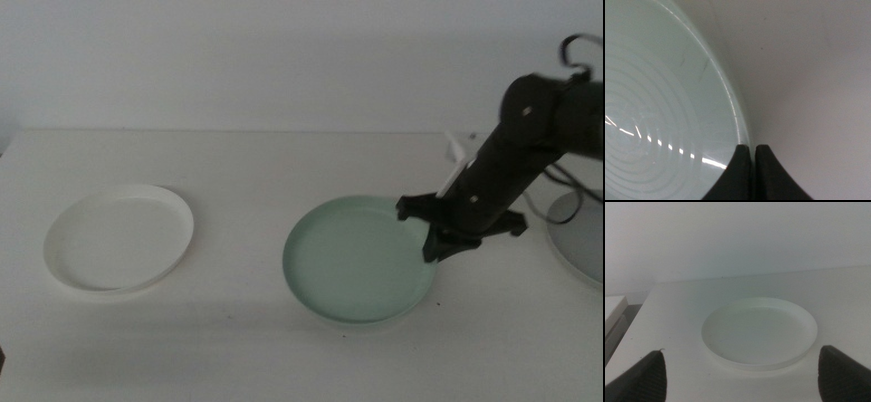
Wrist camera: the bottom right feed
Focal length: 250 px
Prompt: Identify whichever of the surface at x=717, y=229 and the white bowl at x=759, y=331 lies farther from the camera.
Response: the surface at x=717, y=229

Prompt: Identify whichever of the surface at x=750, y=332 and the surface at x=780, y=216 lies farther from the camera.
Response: the surface at x=780, y=216

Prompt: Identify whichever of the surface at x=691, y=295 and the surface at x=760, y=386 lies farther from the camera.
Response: the surface at x=691, y=295

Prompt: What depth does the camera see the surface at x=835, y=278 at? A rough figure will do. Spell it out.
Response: fifty-seven centimetres

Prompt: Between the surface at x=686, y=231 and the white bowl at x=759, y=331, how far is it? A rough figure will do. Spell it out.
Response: thirty-one centimetres

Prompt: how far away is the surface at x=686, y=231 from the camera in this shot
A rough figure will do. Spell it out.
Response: fifty-seven centimetres

